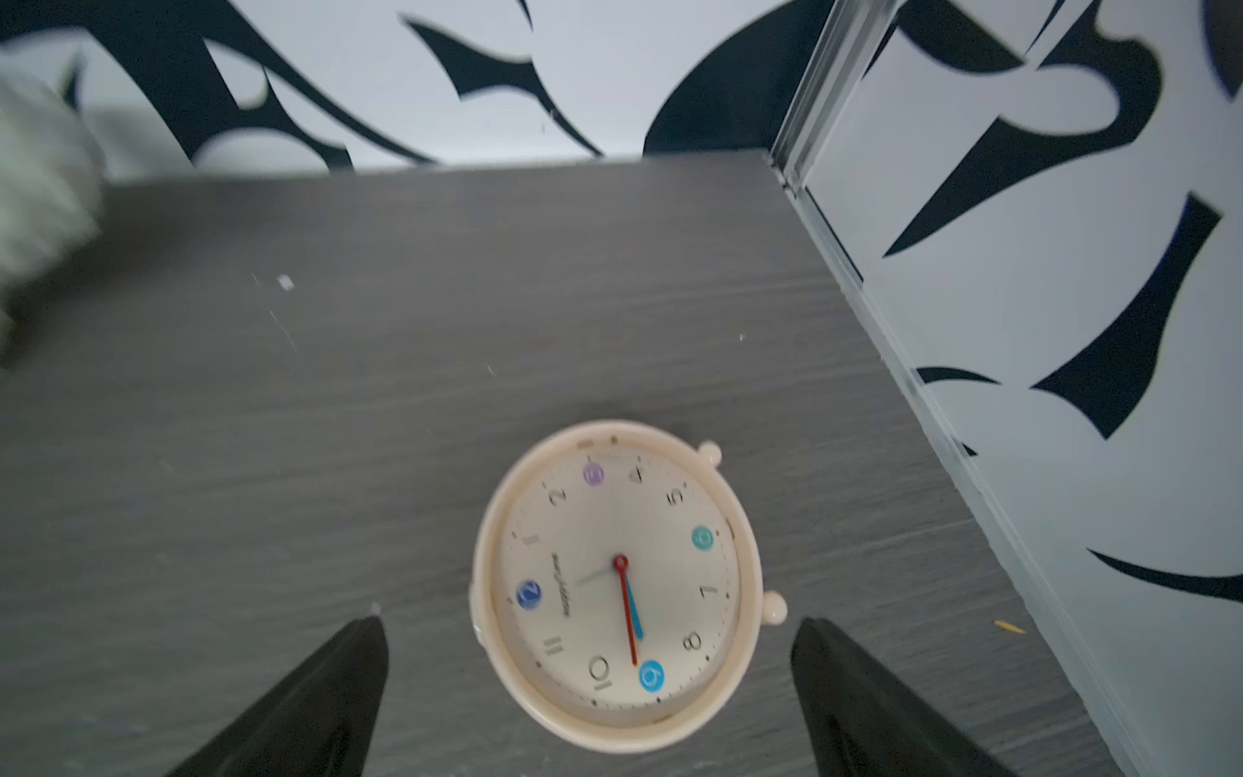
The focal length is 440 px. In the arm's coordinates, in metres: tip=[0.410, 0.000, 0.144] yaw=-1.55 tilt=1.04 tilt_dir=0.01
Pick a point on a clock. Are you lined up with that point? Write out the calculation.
Clock: at (615, 537)
Where the gripper would land if lowered straight down: (600, 662)
Gap right in the picture ≈ 0.006 m
Gap up in the picture ≈ 0.045 m
Picture right, in the arm's axes = (cos(yaw), sin(yaw)) = (cos(-1.55), sin(-1.55)) = (0.021, -1.000)
Picture up, in the arm's axes = (-sin(yaw), cos(yaw)) = (1.000, 0.021)
Move = gap right × picture right + gap up × picture up = 0.006 × (0.021, -1.000) + 0.045 × (1.000, 0.021) = (0.045, -0.005) m
Goal = tip + move = (0.410, 0.000) + (0.045, -0.005) = (0.455, -0.005) m
Length of the move = √(0.045² + (-0.005)²) = 0.045 m
Lined up (within 0.02 m)? 0.045 ≥ 0.02, so no
